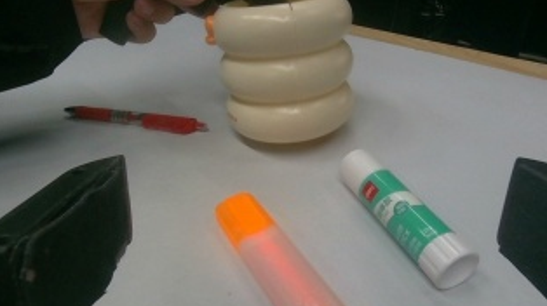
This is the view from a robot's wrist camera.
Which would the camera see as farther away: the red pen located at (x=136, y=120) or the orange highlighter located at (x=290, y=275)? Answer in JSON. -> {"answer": "red pen"}
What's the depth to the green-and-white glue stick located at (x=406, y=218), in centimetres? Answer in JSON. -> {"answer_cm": 20.0}
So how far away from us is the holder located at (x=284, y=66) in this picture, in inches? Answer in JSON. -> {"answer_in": 9.9}
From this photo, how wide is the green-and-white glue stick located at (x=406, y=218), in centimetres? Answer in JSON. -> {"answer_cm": 2.5}
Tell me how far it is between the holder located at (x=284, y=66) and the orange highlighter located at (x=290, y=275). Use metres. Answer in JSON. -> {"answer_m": 0.135}
